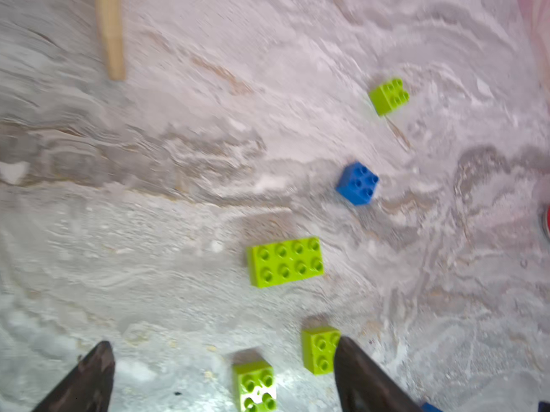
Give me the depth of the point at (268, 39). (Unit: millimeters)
313 mm or so.

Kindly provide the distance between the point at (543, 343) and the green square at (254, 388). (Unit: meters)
About 0.416 m, straight-line.

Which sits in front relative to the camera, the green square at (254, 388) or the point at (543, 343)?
Going with the green square at (254, 388).

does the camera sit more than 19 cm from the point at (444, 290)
yes

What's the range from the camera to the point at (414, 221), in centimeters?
Looks like 37.4 cm.

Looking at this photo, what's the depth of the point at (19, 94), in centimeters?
Roughly 19.7 cm from the viewpoint.

